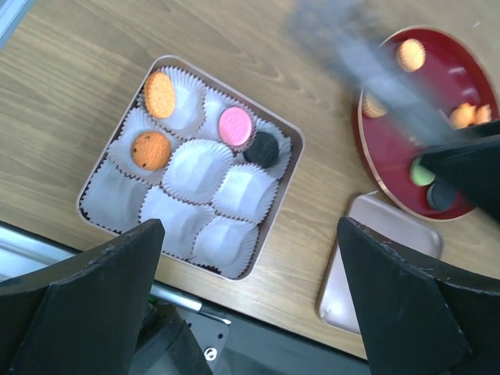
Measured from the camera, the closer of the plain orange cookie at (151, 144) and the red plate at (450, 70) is the plain orange cookie.
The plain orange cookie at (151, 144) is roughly 4cm across.
